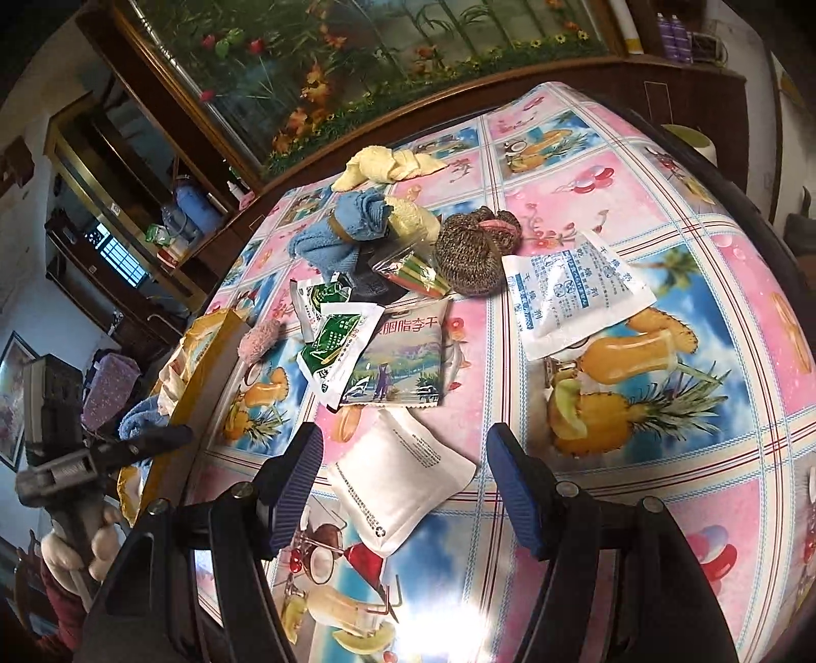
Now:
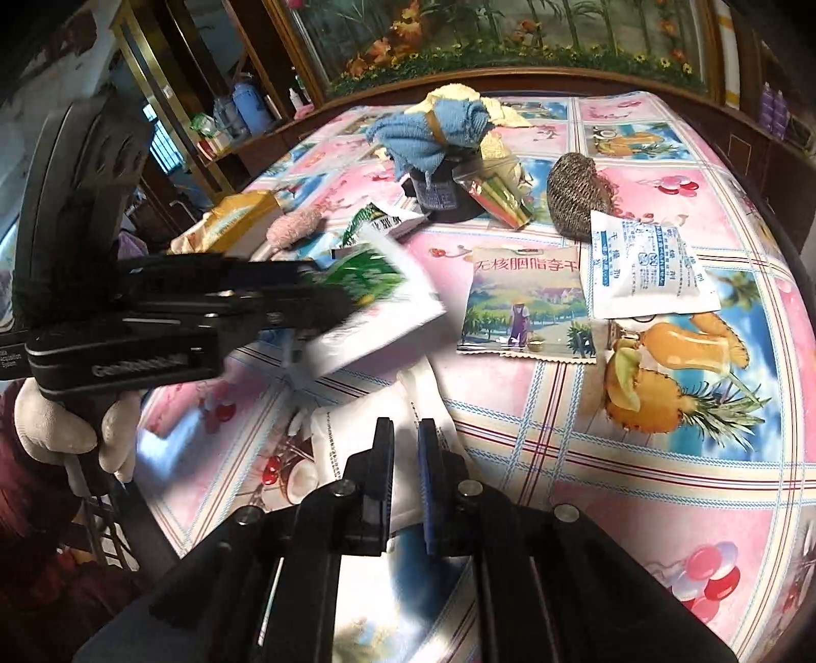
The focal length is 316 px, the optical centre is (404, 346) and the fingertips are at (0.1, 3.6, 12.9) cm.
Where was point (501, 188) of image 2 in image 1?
[416, 264]
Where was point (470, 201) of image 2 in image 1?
[393, 284]
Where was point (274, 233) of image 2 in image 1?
[243, 352]
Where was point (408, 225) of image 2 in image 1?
[351, 319]
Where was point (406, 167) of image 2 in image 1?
[329, 273]
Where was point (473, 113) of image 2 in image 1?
[368, 207]
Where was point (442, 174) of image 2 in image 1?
[363, 267]
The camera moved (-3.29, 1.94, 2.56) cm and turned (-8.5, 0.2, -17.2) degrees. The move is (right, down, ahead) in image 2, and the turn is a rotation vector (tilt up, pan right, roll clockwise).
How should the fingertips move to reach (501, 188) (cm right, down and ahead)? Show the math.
Same point in image 1: (416, 264)
Lens distortion: too large to triangulate
Estimated depth ≈ 19.3 cm
Right of the camera ≈ 6.7 cm
Down from the camera ≈ -11.0 cm
From the fingertips = (right, down, depth) - fingertips = (6.7, -11.0, 19.3) - (0.1, 3.6, 12.9) = (6.6, -14.6, 6.4) cm
Between the fingers? no
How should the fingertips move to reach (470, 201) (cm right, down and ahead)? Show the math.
Same point in image 1: (393, 284)
Lens distortion: too large to triangulate
Estimated depth ≈ 21.5 cm
Right of the camera ≈ 4.9 cm
Down from the camera ≈ -10.9 cm
From the fingertips = (right, down, depth) - fingertips = (4.9, -10.9, 21.5) - (0.1, 3.6, 12.9) = (4.8, -14.5, 8.6) cm
Between the fingers? no
